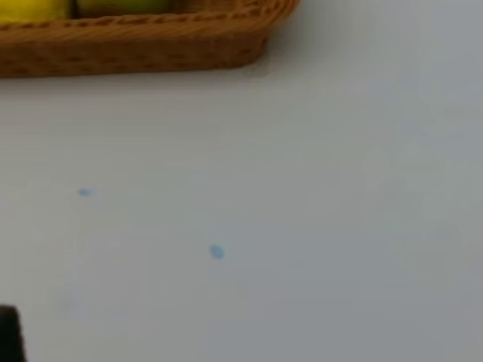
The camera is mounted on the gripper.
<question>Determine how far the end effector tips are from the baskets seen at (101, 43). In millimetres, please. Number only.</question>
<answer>428</answer>
